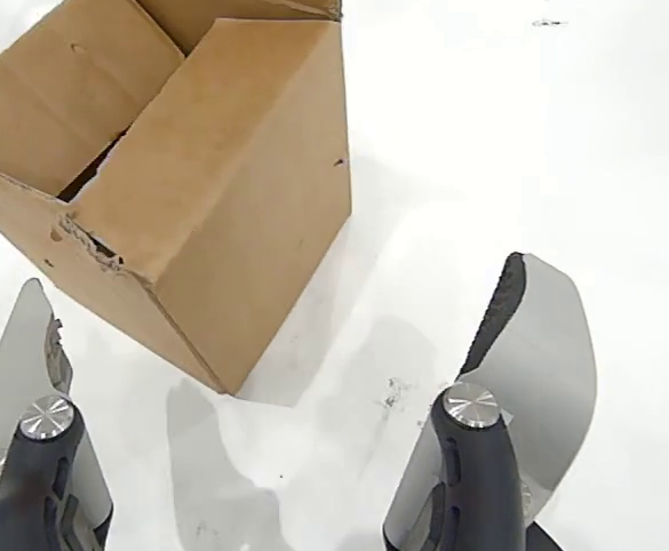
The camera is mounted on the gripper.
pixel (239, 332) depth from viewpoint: 0.16 meters
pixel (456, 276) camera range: 0.19 meters
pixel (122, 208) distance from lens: 0.12 meters
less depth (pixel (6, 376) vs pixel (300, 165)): pixel (6, 376)
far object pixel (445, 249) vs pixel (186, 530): pixel (445, 249)
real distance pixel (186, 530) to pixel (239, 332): 0.06 meters
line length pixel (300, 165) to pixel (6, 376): 0.09 meters
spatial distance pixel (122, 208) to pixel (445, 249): 0.11 meters
